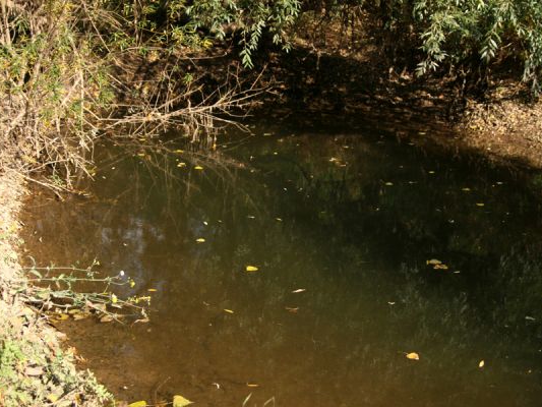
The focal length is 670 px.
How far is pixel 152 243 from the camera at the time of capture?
6876 mm

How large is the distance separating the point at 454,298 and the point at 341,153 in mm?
4721

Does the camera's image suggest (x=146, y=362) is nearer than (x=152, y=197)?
Yes

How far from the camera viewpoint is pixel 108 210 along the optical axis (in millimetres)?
7662

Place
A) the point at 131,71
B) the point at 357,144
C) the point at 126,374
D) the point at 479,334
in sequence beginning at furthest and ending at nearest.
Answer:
the point at 131,71, the point at 357,144, the point at 479,334, the point at 126,374

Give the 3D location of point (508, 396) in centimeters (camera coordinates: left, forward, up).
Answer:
(-172, 486, -140)

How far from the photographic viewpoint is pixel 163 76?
36.1ft

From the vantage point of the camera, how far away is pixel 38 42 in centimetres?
739

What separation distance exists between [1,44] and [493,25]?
19.4 feet

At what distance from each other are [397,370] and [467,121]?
7.87 m

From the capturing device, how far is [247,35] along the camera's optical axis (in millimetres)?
14626

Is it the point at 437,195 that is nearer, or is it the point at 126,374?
the point at 126,374

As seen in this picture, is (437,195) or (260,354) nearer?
(260,354)

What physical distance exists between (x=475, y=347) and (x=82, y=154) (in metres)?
5.85

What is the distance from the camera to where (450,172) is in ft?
32.0

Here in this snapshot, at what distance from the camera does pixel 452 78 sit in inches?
506

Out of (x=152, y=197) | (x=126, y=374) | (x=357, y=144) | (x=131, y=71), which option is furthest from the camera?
(x=131, y=71)

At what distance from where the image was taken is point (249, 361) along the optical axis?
16.5 feet

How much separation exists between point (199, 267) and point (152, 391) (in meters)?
2.00

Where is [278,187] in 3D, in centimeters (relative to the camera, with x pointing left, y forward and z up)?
(-9, 867, 20)

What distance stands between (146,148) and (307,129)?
3.00m

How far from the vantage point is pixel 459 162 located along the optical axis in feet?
33.6

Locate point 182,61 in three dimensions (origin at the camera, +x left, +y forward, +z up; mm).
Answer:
(1821, 13707, 2919)
